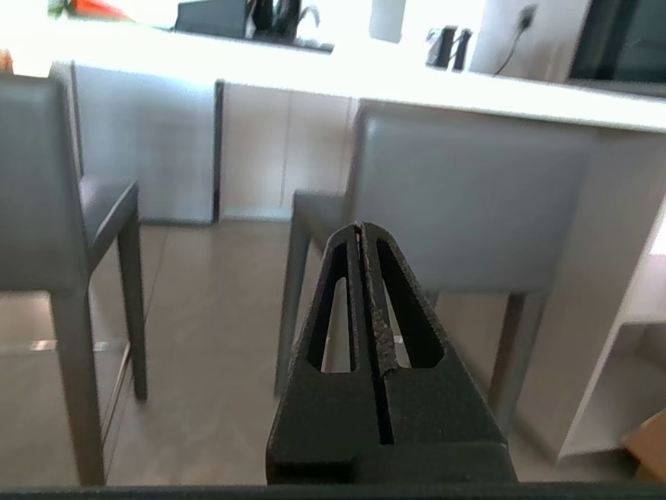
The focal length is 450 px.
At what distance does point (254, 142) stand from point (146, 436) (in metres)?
1.70

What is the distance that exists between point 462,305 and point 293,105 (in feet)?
4.81

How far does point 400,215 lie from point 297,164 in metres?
1.92

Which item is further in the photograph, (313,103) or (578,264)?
(313,103)

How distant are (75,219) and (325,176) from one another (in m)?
2.08

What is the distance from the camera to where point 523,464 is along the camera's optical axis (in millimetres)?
1112

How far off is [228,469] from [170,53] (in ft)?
2.86

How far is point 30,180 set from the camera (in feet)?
1.66

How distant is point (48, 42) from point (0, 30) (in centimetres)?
4.5

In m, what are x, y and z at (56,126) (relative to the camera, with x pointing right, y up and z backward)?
(-0.310, 0.139, -0.495)

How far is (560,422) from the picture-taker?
3.372ft

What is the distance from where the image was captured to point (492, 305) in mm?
1286

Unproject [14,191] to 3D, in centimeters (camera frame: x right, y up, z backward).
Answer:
(-36.7, 6.8, -50.8)

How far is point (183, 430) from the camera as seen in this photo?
1.09 meters

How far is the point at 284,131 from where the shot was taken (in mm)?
2421

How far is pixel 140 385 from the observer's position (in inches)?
44.40

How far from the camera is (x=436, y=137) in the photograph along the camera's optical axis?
24.76 inches

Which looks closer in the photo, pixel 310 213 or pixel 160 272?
pixel 310 213

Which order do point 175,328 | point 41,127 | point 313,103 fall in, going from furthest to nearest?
point 313,103, point 175,328, point 41,127

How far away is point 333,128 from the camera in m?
2.48

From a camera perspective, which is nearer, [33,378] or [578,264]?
[578,264]

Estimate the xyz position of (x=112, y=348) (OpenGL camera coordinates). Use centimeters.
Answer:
(-66.4, -29.8, -133.1)

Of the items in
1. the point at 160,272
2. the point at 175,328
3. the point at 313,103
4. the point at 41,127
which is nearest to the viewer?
the point at 41,127
